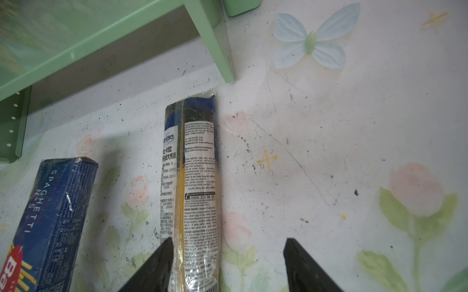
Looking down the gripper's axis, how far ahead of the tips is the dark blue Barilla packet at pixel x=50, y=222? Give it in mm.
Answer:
71 mm.
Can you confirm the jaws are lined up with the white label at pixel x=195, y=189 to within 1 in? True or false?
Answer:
False.
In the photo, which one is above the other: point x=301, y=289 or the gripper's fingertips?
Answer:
The gripper's fingertips.
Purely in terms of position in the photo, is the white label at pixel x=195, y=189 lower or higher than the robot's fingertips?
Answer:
Higher.
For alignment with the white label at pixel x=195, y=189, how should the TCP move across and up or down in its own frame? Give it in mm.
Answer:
Left by 41 mm / down by 30 mm.
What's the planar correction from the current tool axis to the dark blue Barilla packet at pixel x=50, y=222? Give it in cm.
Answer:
Left by 21 cm / down by 6 cm.
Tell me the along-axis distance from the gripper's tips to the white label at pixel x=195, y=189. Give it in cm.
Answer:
9 cm.
